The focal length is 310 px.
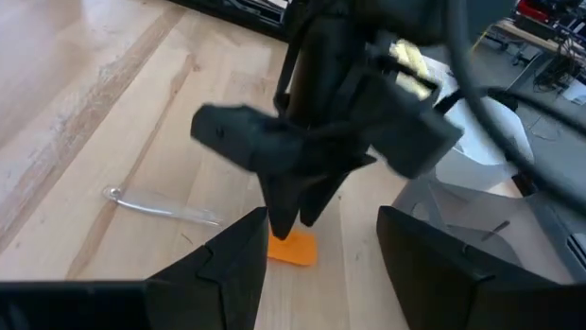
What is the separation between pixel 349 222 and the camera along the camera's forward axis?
0.972 feet

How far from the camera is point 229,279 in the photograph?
62mm

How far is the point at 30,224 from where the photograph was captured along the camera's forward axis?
0.199 meters

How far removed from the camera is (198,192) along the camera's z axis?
260 mm

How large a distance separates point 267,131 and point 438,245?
9.2 cm

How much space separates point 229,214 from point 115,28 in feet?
0.937

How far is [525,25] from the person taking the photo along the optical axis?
210.3cm

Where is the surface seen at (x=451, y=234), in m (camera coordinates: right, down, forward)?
(0.177, 0.077, 0.340)

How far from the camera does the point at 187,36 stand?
0.414 meters

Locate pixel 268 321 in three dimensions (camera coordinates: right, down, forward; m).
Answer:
(-0.017, 0.109, 0.212)

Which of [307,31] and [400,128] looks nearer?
[400,128]

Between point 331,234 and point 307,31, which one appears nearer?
point 307,31

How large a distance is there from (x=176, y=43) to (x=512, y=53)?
16.089ft

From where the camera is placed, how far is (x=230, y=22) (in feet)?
1.576

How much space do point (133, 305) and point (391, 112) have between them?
6.01 inches

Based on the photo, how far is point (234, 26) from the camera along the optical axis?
47.6cm

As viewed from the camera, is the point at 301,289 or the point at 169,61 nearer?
the point at 301,289

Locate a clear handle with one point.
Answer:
(163, 204)
